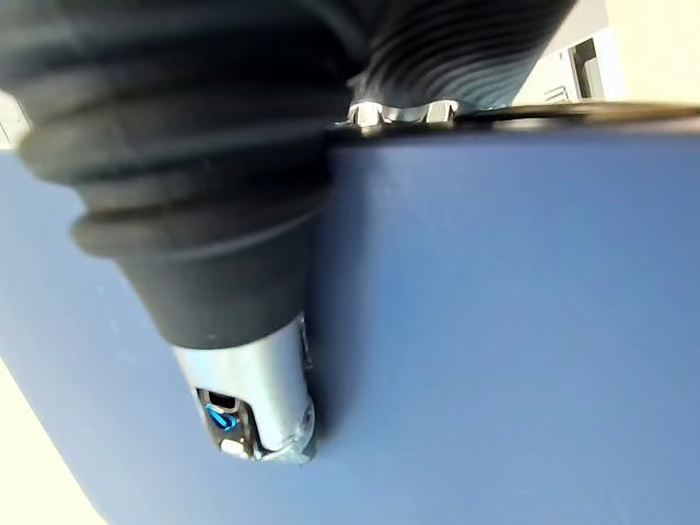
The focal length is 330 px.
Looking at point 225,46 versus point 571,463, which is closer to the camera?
point 225,46

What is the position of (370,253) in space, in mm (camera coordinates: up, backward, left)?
(5, -74, -7)

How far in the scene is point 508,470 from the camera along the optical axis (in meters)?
0.083

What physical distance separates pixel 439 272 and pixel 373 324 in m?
0.021

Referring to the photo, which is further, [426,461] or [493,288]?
[426,461]

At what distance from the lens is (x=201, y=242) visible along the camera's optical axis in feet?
0.185

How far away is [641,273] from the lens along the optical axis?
5.7 cm

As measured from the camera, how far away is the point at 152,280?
0.206 ft

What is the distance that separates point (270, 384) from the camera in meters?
0.081

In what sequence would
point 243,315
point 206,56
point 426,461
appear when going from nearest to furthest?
point 206,56 < point 243,315 < point 426,461

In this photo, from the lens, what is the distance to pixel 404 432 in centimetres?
9.2

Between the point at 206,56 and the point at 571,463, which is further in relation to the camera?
the point at 571,463

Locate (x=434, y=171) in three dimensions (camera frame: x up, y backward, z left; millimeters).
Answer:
(20, -62, -18)

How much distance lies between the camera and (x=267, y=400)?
8.2 cm

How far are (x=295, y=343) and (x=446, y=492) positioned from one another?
6.3 centimetres

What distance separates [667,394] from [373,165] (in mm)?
72

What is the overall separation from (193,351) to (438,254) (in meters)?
0.058

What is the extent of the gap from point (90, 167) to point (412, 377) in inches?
3.14

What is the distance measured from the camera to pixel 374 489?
4.19 inches

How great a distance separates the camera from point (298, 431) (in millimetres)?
93

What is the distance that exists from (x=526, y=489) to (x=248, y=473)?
0.361 feet

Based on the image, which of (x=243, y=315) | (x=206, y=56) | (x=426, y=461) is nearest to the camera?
(x=206, y=56)

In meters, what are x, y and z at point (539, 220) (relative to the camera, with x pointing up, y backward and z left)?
(0.010, -0.060, -0.036)
